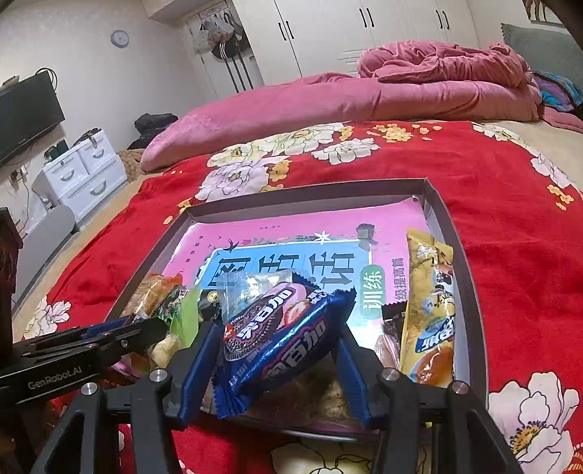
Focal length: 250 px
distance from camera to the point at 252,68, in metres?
approx. 2.664 metres
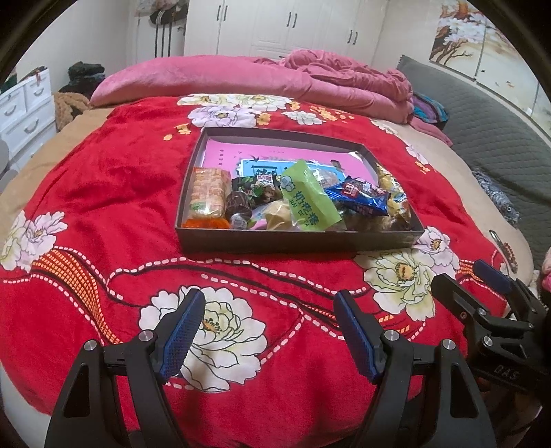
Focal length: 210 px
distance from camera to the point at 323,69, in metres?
approx. 0.666 metres
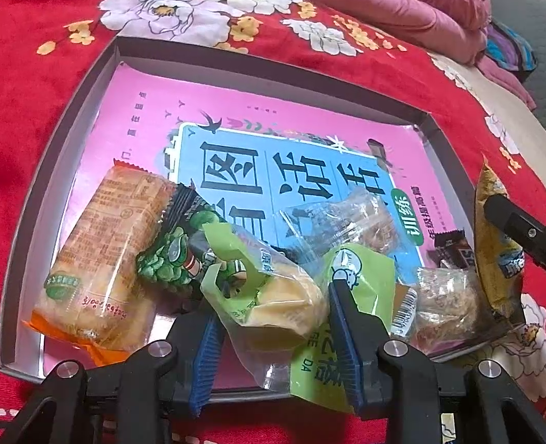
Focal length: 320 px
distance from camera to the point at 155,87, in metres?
approx. 0.209 metres
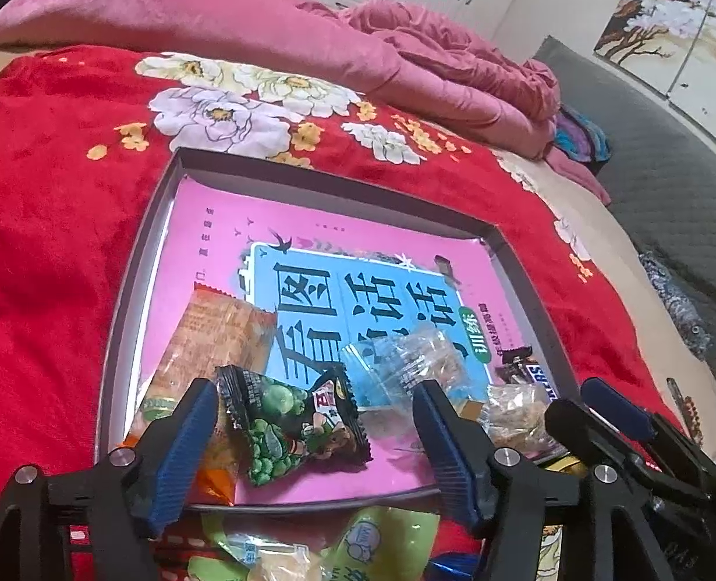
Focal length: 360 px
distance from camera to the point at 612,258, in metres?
approx. 0.693 metres
